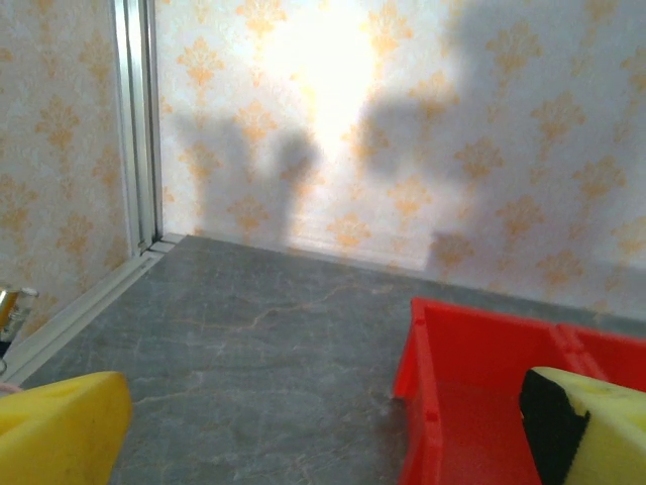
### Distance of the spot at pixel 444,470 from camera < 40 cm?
yes

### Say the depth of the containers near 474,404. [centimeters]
It's about 33.3 cm away.

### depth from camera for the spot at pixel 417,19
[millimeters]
Depth: 437 mm.

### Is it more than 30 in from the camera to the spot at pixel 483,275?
no

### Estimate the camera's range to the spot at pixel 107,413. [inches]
Depth: 3.4 in.

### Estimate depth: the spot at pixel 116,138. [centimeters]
About 49.3 cm.

